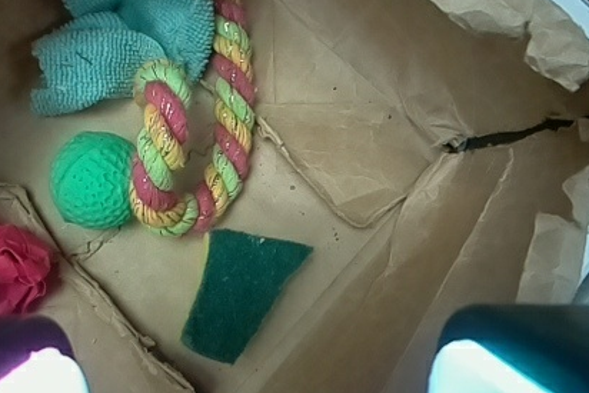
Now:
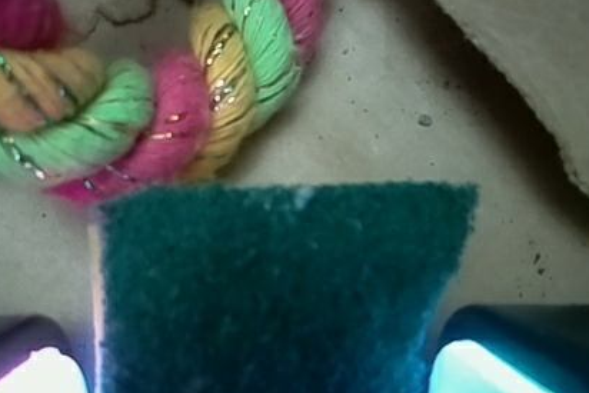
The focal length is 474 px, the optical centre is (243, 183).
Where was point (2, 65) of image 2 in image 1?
[166, 214]
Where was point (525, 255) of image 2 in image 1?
[331, 233]
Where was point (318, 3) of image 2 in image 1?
[247, 156]
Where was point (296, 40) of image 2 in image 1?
[239, 175]
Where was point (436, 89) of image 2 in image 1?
[294, 177]
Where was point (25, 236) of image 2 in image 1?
[158, 245]
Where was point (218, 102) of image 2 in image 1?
[216, 202]
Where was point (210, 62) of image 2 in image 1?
[213, 188]
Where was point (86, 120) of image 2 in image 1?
[183, 220]
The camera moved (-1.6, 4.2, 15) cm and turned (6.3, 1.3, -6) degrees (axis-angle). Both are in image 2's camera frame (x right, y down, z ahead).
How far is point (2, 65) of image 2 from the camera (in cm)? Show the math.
In image 1: (166, 214)
Lens distortion: small
Without the rotation = (166, 214) rotated by (-6.3, -1.3, 6) degrees = (148, 258)
Disparity in y = 258 - 65 = 193 px
Pixels from centre = 258 - 183 = 75 px
Depth = (focal length * move down - pixels from centre * move ahead) / disparity = (474 * 4.2 - 75 * 15) / 193 = (1990.8 - 1125) / 193 = 865.8 / 193 = 4.5 cm
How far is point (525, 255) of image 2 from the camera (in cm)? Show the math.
In image 1: (331, 233)
Lens distortion: too large to triangulate
Depth by eye: about 7.8 cm
